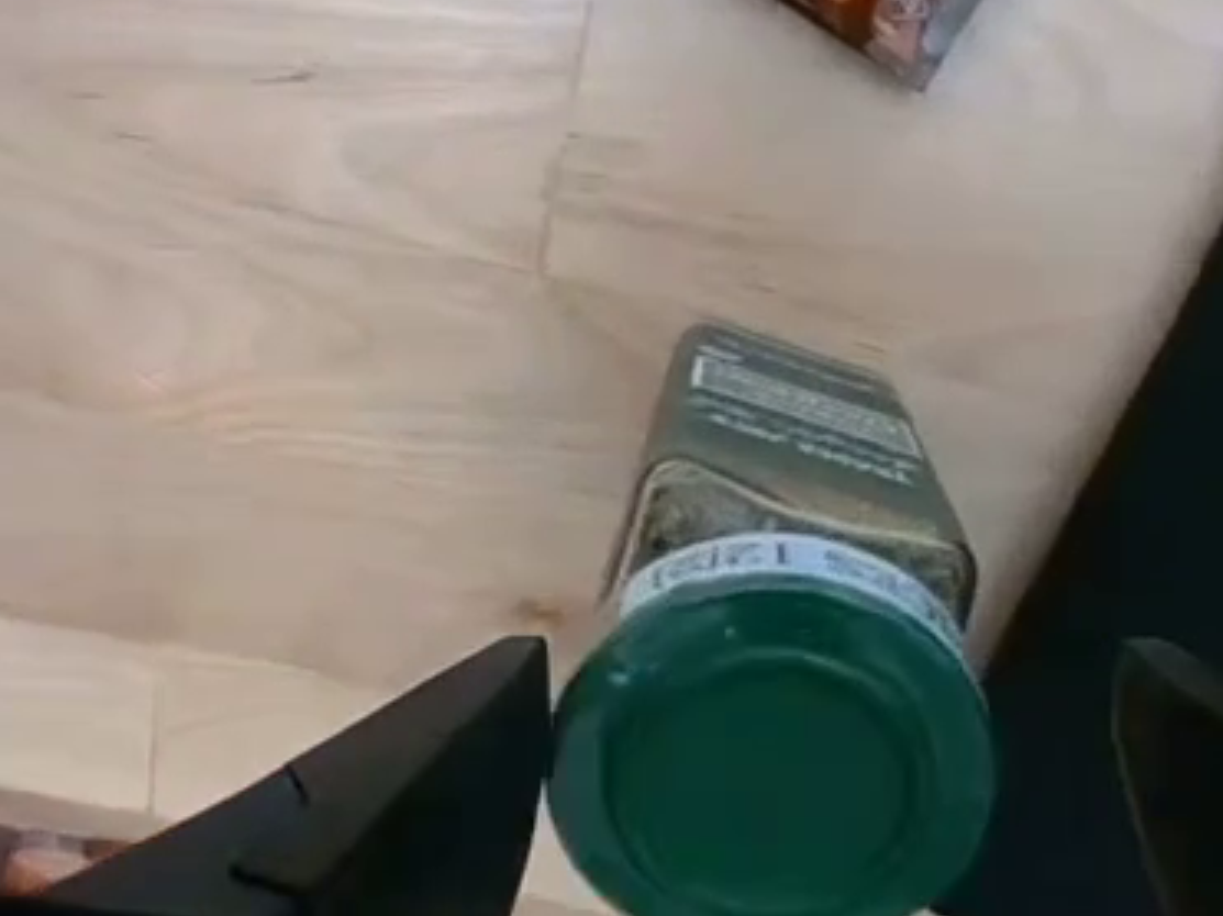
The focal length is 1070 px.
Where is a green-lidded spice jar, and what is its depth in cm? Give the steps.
Location: (773, 779)
Edges: (617, 603), (986, 726)
Span in the image = sqrt((986 - 617)**2 + (726 - 603)**2) = 389 px
Real span ~ 3.8 cm
Distance from the camera = focal length * real span / span in the image = 1070 * 3.8 / 389 = 10.5 cm
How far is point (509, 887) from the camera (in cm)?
9.2
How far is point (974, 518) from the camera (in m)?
0.209
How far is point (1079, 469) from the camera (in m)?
0.205
